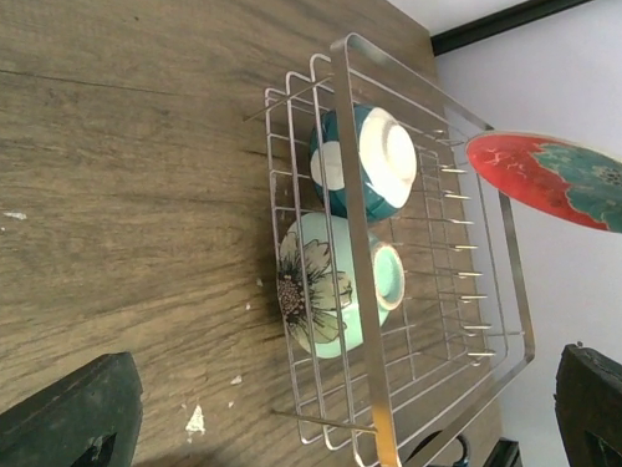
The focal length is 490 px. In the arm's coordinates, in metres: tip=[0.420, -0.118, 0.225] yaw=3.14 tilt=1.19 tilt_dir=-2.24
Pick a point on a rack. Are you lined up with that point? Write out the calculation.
Rack: at (380, 416)
Where the gripper would land if it went straight down: left of the picture
Gap right in the picture ≈ 0.204 m
Gap up in the picture ≈ -0.014 m
Picture right, in the arm's axes = (cos(yaw), sin(yaw)) = (cos(3.14), sin(3.14)) = (-1.000, 0.002)
Picture up, in the arm's axes = (-sin(yaw), cos(yaw)) = (-0.002, -1.000)
Move = gap right × picture right + gap up × picture up = 0.204 × (-1.000, 0.002) + (-0.014) × (-0.002, -1.000) = (-0.204, 0.014) m
Goal = tip + move = (0.420, -0.118) + (-0.204, 0.014) = (0.216, -0.104) m
Distance to move = √((-0.204)² + 0.014²) = 0.204 m
Lined up (within 0.02 m)? 0.204 ≥ 0.02, so no
